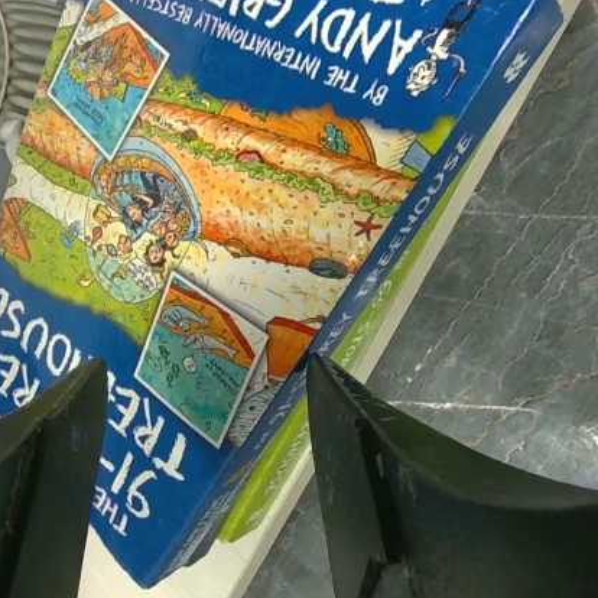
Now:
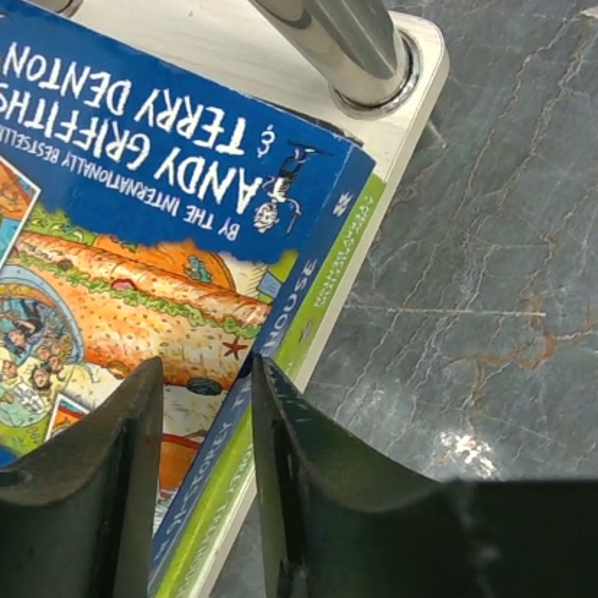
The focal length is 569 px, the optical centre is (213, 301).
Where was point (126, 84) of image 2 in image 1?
out of view
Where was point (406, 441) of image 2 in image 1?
[528, 361]
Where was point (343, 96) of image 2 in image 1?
out of view
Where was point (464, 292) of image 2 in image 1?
out of view
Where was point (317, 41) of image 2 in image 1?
out of view
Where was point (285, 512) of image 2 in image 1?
on the gripper
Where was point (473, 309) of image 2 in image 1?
out of view
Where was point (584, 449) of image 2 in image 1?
out of view
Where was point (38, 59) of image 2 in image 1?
out of view
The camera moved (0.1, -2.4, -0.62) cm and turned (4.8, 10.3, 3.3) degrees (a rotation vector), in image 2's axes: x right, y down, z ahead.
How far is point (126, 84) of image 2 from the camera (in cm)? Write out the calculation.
In image 1: out of view, so can't triangulate
Depth ~ 15.9 cm
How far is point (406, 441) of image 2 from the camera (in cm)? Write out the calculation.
In image 1: (528, 361)
Lens distortion: small
With the camera's turn undone = (528, 361) rotated by (-4.8, -10.3, -3.3) degrees = (412, 389)
Parallax in y = 389 - 441 = -52 px
Pixels from centre = 389 - 301 = 88 px
Depth = (focal length * move down - pixels from centre * move ahead) / parallax = (569 * (-2.4) - 88 * (-0.62)) / (-52) = (-1365.6 - (-54.56)) / (-52) = -1311.04 / (-52) = 25.2 cm
